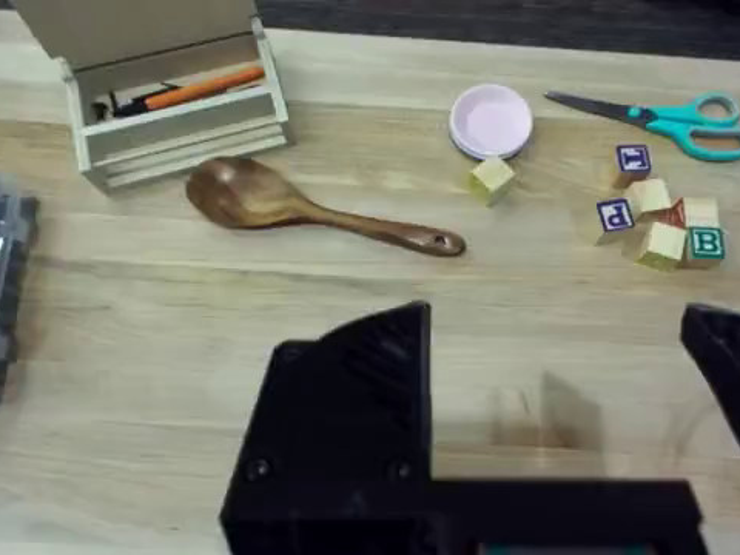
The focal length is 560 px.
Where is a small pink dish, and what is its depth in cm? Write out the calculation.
Pixel: (489, 114)
Edges: (450, 121), (532, 121)
Size in the image = 532 - 450 = 82 px
Physical size ≈ 8.0 cm
Distance from the camera = focal length · physical size / size in the image = 560 · 8.0 / 82 = 54.6 cm
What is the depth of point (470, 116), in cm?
56.1
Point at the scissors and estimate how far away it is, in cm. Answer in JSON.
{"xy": [677, 122], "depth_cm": 56.2}
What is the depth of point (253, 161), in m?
0.525
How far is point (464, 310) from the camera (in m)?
0.501
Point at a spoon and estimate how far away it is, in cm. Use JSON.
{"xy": [239, 191], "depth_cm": 51.3}
